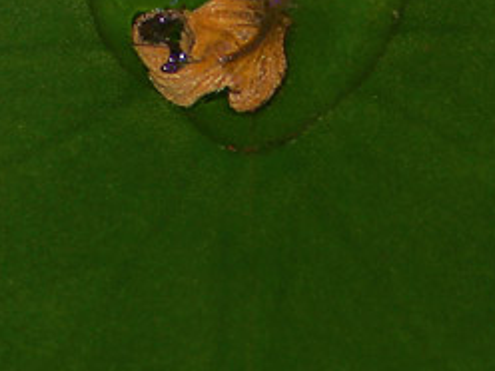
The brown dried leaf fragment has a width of 1cm.
